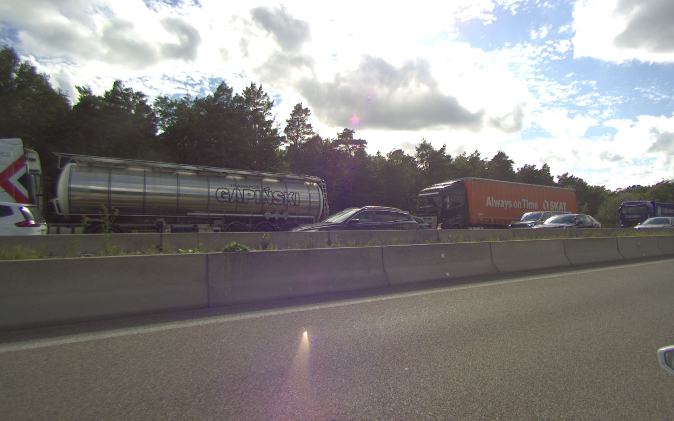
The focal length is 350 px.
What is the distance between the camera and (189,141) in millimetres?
50831

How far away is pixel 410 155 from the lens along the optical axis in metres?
76.8

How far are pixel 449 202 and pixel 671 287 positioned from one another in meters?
15.0

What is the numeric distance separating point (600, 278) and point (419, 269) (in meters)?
4.42

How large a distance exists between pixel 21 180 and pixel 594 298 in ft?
55.2

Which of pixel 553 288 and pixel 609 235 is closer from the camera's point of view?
pixel 553 288

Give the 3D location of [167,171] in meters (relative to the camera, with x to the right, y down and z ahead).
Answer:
(-7.35, -1.70, 14.79)

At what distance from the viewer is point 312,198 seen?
58.9ft

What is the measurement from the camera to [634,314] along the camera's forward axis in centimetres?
532

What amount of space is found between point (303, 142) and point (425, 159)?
3030cm

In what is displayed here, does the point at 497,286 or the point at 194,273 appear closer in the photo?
the point at 194,273

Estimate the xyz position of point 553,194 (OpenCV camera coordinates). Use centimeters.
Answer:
(1785, -150, 2887)

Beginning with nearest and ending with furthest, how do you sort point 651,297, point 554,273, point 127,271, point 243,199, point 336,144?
point 127,271 < point 651,297 < point 554,273 < point 243,199 < point 336,144

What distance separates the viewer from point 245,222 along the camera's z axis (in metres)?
16.5

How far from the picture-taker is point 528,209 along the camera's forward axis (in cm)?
2698

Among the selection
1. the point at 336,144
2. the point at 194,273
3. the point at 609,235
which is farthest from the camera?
the point at 336,144

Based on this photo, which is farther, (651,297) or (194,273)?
(651,297)

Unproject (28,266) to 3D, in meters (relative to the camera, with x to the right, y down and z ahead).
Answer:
(-4.02, 0.66, 4.47)

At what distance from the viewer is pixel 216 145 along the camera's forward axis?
43.4 metres

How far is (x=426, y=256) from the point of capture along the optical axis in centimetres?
792

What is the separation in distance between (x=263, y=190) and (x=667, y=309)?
14.5 meters

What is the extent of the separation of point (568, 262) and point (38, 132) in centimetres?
5353

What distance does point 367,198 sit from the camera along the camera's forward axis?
57.0 m
